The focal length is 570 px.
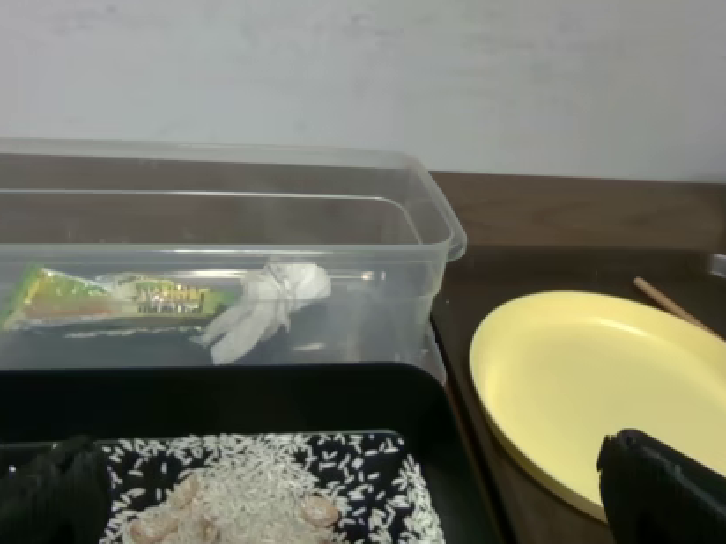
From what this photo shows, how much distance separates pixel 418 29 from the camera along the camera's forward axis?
0.540 meters

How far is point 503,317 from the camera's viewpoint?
37.2 cm

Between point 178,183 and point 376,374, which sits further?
point 178,183

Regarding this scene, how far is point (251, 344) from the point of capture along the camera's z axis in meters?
0.296

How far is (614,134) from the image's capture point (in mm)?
621

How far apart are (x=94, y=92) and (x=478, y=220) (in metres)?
0.382

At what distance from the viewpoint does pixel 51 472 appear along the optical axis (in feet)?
0.266

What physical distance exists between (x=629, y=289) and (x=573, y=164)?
0.230 metres

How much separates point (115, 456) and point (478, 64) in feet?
1.558

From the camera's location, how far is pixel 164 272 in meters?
0.261

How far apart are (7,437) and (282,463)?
133 millimetres

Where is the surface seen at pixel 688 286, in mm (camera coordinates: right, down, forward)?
(262, 11, 463)

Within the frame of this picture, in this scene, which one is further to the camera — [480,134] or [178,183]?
[480,134]

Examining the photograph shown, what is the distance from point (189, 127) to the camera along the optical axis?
56.3cm

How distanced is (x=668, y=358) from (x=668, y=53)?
0.365m

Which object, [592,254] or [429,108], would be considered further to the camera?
[429,108]

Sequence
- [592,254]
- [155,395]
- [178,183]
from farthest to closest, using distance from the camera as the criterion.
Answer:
[592,254], [178,183], [155,395]

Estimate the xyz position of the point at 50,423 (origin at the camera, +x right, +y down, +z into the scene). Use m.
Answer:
(-0.151, 0.073, 0.273)

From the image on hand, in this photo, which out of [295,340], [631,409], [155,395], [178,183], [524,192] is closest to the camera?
[155,395]

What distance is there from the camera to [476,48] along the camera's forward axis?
1.825 feet

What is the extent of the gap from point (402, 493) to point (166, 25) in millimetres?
452

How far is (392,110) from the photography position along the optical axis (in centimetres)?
57.8

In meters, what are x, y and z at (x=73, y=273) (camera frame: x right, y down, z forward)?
(-0.129, 0.001, 0.251)
